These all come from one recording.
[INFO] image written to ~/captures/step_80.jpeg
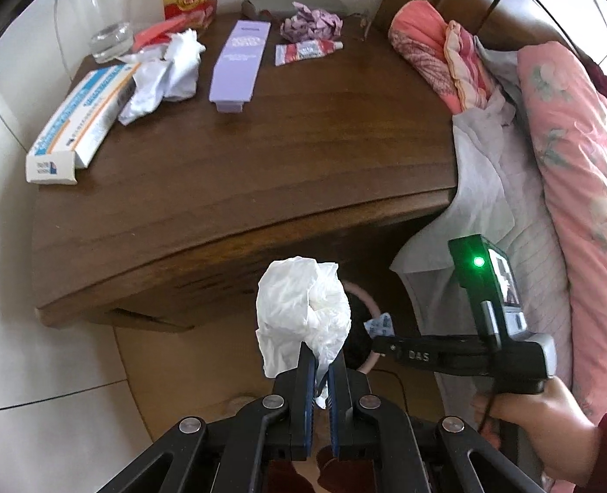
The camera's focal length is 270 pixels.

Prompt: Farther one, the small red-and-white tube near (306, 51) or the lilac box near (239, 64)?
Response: The small red-and-white tube, I'd say.

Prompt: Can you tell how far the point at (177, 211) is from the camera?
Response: Approximately 17.7 cm.

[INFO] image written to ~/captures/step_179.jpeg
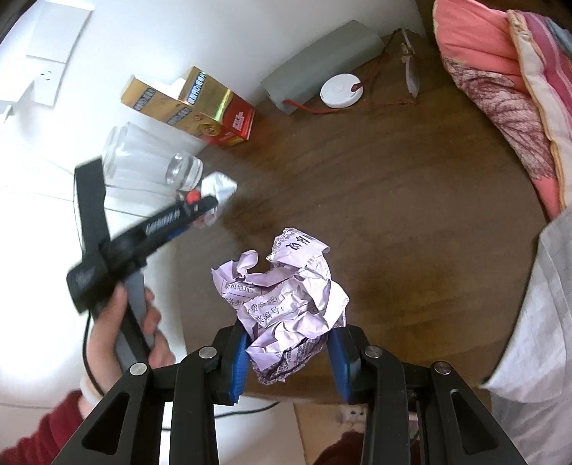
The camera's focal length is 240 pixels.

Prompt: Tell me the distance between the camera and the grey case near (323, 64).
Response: The grey case near (323, 64) sits about 22.7 cm away.

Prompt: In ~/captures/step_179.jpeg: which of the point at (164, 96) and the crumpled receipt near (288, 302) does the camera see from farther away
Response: I'd go with the point at (164, 96).

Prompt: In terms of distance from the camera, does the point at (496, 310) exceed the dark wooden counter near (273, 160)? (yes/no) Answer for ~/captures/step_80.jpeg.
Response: No

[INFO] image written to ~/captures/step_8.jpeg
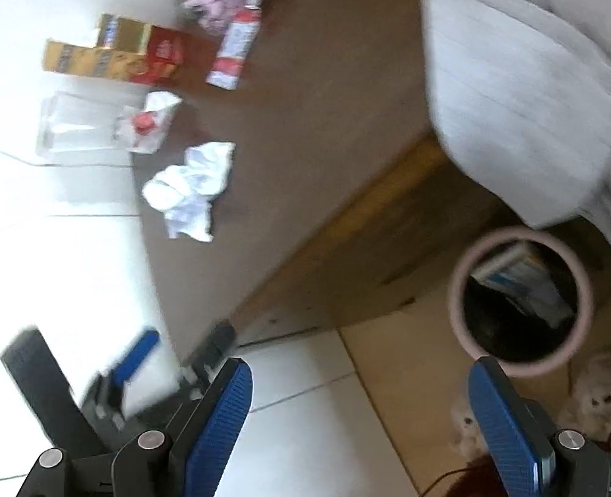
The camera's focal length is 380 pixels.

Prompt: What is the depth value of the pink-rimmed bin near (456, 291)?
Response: The pink-rimmed bin near (456, 291) sits about 44.6 cm away.

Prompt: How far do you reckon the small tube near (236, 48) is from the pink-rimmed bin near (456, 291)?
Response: I'd say 37.2 cm.

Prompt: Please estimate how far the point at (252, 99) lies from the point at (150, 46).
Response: Just about 22.7 cm.

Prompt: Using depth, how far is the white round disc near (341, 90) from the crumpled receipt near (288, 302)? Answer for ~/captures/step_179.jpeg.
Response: I'd say 23.3 cm.

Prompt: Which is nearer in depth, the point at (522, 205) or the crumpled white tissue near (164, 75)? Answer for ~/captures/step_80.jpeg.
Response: The crumpled white tissue near (164, 75) is closer.

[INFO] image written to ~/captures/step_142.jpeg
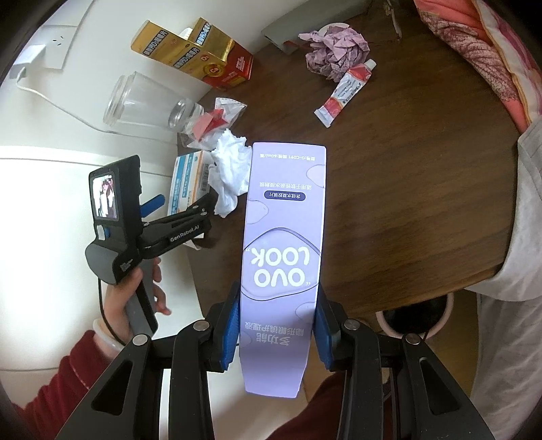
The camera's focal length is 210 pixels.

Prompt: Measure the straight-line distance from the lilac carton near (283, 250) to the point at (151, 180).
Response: About 56.2 cm.

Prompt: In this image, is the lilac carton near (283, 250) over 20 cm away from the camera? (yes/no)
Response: No

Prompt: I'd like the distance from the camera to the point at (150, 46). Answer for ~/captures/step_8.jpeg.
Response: The depth is 40.4 cm.

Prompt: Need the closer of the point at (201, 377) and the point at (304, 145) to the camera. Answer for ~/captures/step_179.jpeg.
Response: The point at (201, 377) is the nearer one.

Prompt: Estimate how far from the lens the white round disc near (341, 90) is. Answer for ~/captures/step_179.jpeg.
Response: Its depth is about 22.3 cm.

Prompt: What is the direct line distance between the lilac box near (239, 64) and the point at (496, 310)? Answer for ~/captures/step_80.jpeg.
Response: They're about 29.4 cm apart.

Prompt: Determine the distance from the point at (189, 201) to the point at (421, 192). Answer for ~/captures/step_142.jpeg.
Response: 25.7 cm

